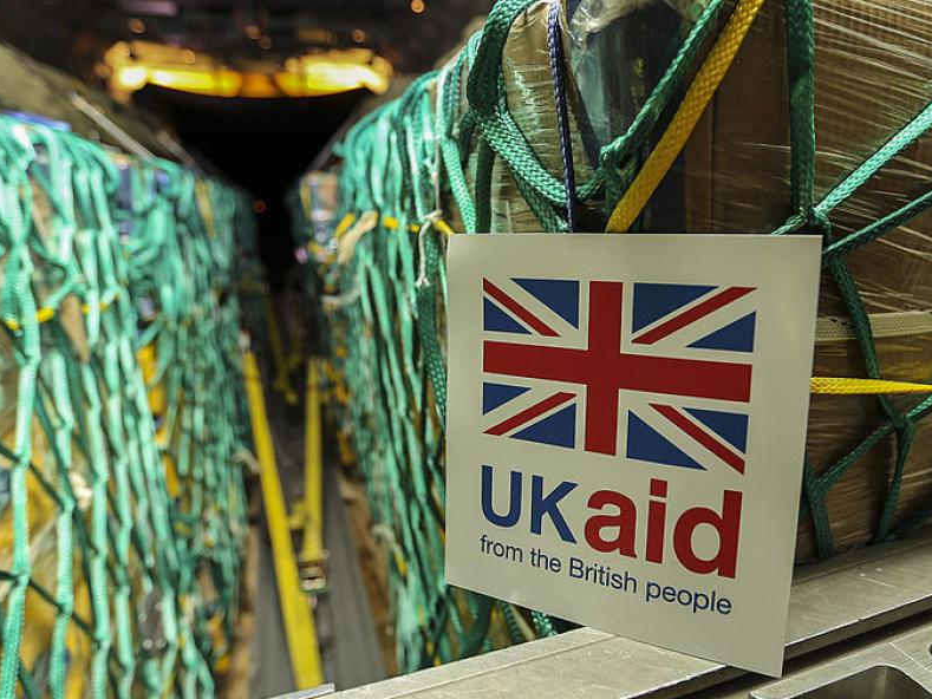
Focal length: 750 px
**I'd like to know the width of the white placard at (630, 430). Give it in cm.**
Approx. 26.8 centimeters.

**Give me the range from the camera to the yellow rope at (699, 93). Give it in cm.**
Approx. 48.4 centimeters.

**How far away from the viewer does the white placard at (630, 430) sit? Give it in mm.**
Approx. 543 millimeters.

